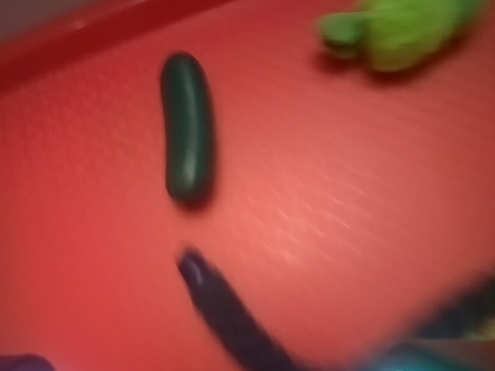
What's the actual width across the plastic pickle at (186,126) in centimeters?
2.4 cm, roughly.
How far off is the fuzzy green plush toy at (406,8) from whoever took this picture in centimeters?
Its depth is about 16.9 cm.
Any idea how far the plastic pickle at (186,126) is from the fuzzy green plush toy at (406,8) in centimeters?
Estimated: 11.0 cm.
